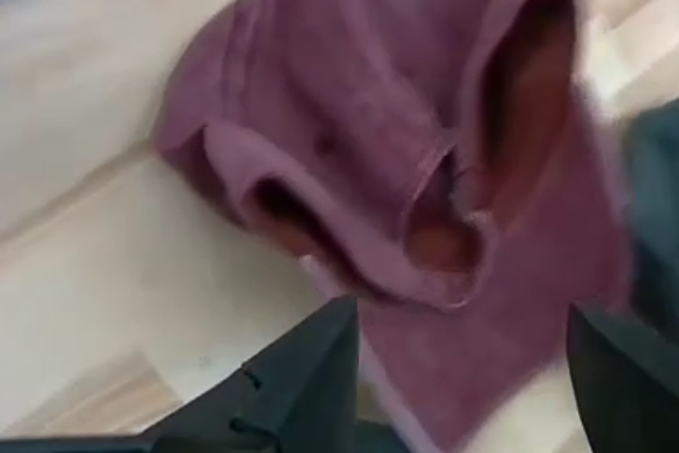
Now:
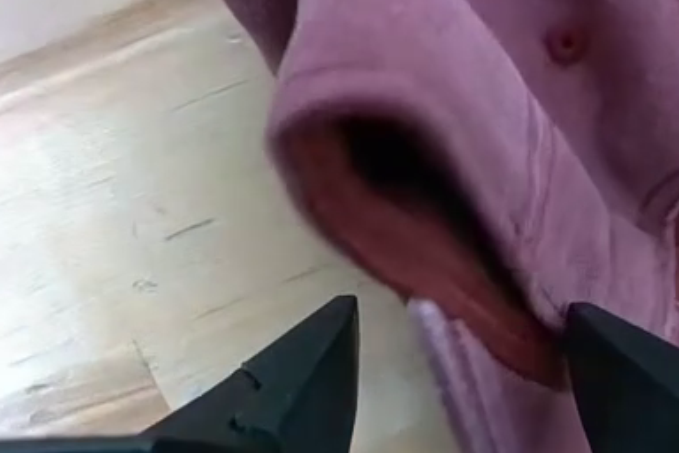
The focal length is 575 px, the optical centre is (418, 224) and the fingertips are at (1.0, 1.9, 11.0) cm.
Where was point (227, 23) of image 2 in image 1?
[154, 162]
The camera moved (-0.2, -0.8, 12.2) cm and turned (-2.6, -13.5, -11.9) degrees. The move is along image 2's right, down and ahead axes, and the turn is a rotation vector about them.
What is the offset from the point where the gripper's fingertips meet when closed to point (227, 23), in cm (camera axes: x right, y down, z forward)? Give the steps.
In image 1: (154, 162)
Lens distortion: small
Without the rotation = (154, 162) rotated by (2.6, 13.5, 11.9) degrees = (322, 105)
Parallax in x = 322 - 227 = 95 px
Pixels from centre = 322 - 418 = -96 px
Depth = (focal length * move right - pixels from centre * move ahead) / parallax = (575 * (-0.2) - (-96) * 12.2) / 95 = (-115 - (-1171.2)) / 95 = 1056.2 / 95 = 11.1 cm
Right of the camera = (x - centre x) * depth / focal length = (227 - 418) * 11.1 / 575 = -3.7 cm
Down from the camera = (y - centre y) * depth / focal length = (23 - 224) * 11.1 / 575 = -3.9 cm
From the fingertips = (right, down, depth) - fingertips = (-3.7, -3.9, 11.1) - (1.0, 1.9, 11.0) = (-4.7, -5.8, 0.1) cm
Is that point where the fingertips would close? no
